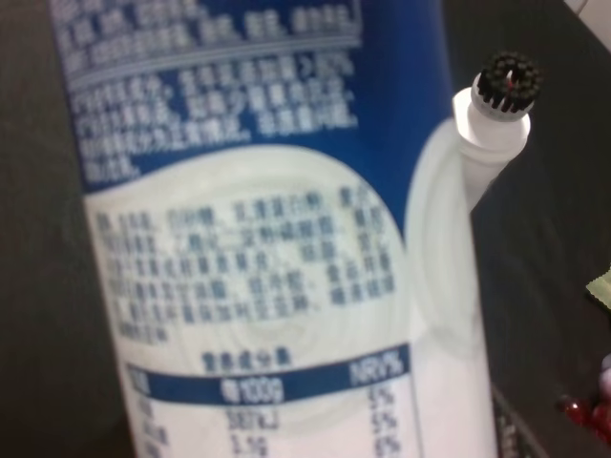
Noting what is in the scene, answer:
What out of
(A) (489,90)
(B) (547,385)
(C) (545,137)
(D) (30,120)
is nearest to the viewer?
(A) (489,90)

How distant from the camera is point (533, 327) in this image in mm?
337

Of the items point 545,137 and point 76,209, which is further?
point 545,137

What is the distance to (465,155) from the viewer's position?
0.25 metres

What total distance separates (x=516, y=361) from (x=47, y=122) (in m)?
0.32

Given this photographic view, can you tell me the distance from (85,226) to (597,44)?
0.40 meters

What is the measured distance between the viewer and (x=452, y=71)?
417 mm

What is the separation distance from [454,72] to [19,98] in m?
0.29

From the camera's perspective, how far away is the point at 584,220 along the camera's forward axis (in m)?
0.37

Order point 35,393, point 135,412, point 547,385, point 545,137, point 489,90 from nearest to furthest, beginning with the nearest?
point 135,412 → point 489,90 → point 35,393 → point 547,385 → point 545,137

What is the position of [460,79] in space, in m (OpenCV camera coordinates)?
(0.112, -0.109, 0.414)

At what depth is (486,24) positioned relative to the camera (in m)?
0.44

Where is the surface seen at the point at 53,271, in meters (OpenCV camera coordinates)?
(-0.138, 0.022, 0.320)

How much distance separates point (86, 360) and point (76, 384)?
1.3cm

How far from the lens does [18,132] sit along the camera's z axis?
35.8cm

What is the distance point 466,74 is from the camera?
1.368 ft

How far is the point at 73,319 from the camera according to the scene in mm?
309

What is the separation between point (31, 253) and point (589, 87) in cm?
39.5

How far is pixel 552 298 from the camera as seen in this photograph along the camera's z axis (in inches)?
13.65

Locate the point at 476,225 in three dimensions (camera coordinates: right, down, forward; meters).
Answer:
(0.110, -0.004, 0.365)

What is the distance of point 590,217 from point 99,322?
0.31 meters

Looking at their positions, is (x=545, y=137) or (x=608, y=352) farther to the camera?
(x=545, y=137)

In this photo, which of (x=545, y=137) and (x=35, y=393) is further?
(x=545, y=137)
